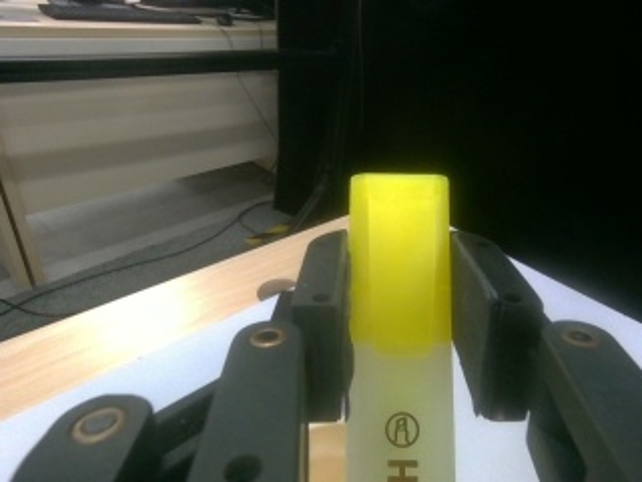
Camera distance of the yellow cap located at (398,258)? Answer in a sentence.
In this image, the depth of the yellow cap located at (398,258) is roughly 93 millimetres.
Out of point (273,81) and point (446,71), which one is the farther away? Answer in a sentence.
In this photo, of point (273,81) and point (446,71), the more distant one is point (273,81).
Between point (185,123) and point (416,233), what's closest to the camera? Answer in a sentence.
Between point (185,123) and point (416,233), the one more in the foreground is point (416,233).
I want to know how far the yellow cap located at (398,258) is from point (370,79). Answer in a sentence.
In the real scene, the yellow cap located at (398,258) and point (370,79) are separated by 1194 millimetres, point to point.
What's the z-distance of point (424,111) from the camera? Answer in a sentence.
Point (424,111) is at a depth of 1058 millimetres.
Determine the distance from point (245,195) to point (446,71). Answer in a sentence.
As the crow flies, point (245,195) to point (446,71) is 1259 millimetres.
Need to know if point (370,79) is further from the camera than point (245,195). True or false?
false
